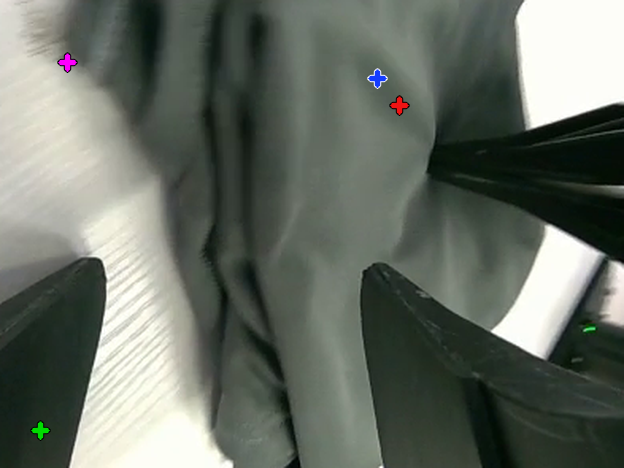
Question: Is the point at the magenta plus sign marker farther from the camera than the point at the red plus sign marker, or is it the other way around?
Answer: the point at the red plus sign marker

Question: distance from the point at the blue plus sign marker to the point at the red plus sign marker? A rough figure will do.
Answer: roughly 17 mm

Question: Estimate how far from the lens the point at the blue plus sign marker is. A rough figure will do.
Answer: roughly 176 mm

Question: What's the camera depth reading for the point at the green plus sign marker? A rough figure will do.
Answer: roughly 108 mm

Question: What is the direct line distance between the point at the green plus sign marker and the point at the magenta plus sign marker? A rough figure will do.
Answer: roughly 72 mm

